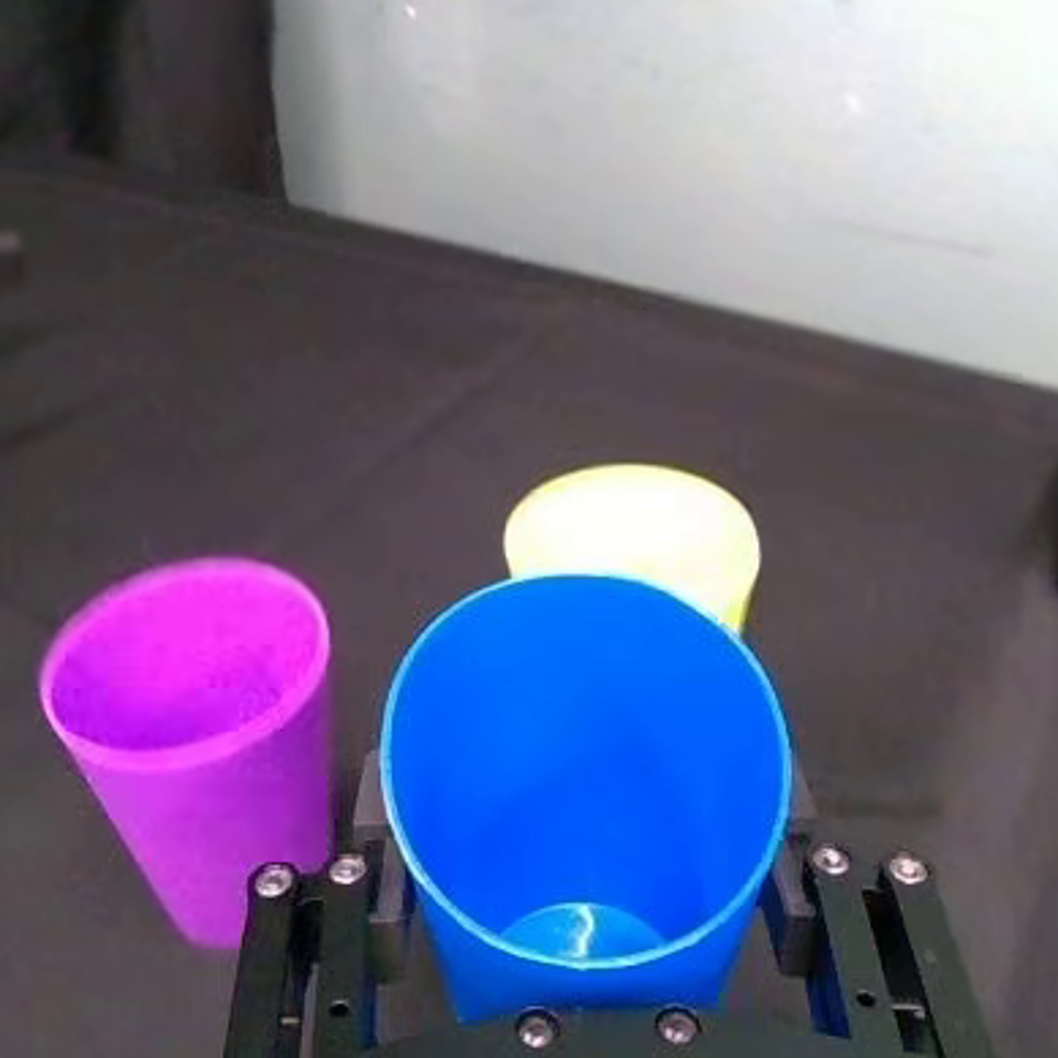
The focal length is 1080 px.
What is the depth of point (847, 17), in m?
0.72
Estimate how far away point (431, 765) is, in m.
0.17
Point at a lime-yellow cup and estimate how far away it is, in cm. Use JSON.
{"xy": [654, 523], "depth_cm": 28.7}
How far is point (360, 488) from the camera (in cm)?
44.2
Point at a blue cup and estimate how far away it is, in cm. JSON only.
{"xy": [583, 738], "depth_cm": 18.6}
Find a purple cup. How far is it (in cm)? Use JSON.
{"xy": [183, 684], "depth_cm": 27.5}
